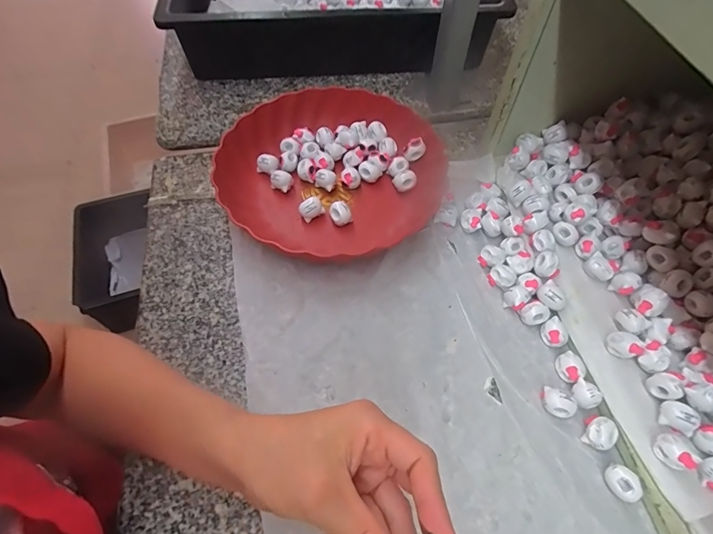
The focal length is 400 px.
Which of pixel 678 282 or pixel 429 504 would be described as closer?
pixel 429 504

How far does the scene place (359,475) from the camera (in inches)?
8.81

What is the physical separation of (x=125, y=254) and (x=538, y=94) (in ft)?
4.250

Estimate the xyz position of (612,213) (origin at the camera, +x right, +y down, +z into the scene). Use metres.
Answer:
(0.255, -0.053, 0.397)

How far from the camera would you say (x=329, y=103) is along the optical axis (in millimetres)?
512

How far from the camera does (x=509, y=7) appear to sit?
528mm

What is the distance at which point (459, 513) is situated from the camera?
304 mm

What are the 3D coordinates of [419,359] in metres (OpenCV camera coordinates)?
(0.057, 0.084, 0.365)

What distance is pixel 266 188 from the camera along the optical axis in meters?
0.471

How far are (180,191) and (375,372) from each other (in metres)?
0.314

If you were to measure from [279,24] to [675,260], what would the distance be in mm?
520

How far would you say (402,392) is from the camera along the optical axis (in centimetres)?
35.1

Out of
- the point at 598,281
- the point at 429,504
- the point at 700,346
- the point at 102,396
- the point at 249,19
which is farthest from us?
the point at 249,19

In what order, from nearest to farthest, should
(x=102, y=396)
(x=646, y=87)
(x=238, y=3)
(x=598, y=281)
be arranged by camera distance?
(x=102, y=396) → (x=598, y=281) → (x=646, y=87) → (x=238, y=3)

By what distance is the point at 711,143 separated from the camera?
0.401 metres

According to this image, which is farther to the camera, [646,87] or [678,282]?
[646,87]

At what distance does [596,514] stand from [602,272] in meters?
0.206

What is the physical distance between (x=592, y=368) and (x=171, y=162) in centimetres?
51.3

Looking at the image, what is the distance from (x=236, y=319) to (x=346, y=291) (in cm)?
11.1

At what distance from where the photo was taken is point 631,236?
390mm

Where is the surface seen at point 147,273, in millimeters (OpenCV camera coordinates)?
(-217, 6, 414)

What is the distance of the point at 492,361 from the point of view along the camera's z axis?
36.2 cm
